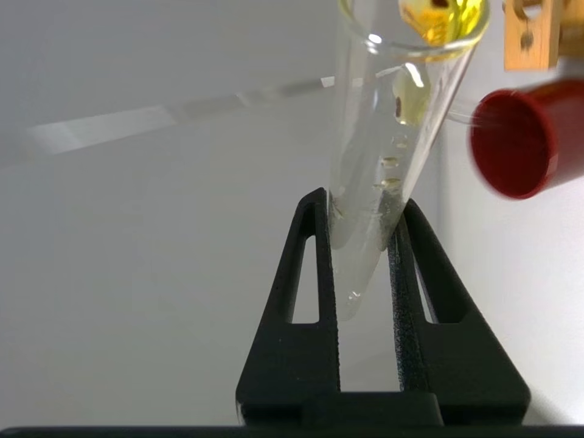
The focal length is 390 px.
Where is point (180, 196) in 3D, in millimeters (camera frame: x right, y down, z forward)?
(-114, -24, 415)

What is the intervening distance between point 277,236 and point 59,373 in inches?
10.90

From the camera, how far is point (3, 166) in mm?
362

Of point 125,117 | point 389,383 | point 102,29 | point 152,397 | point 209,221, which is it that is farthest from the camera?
point 389,383

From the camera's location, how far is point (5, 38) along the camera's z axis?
33.1 cm

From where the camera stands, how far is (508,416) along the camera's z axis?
6.3 cm

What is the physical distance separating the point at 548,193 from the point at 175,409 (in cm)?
49.7

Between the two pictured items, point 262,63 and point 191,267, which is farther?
point 191,267

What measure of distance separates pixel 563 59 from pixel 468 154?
156 millimetres

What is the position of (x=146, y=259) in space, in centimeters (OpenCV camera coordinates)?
(-15.3, 4.3, 42.8)

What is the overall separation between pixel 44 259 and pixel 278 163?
0.814ft

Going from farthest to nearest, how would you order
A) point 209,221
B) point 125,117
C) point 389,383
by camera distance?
point 389,383 > point 209,221 > point 125,117

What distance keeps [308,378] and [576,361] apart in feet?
1.444

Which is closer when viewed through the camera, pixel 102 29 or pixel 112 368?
pixel 102 29

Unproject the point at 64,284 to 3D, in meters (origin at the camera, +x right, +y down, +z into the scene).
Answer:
(-0.228, 0.066, 0.412)

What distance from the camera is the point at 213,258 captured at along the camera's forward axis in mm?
450

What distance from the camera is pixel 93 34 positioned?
0.345 metres

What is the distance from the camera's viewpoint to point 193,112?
1.275ft

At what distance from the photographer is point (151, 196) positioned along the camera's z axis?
0.406m

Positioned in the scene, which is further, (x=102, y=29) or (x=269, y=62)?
(x=269, y=62)

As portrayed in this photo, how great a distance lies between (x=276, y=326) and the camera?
0.082 metres

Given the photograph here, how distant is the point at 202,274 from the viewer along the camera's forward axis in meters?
0.454

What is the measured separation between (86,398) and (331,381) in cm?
49.3
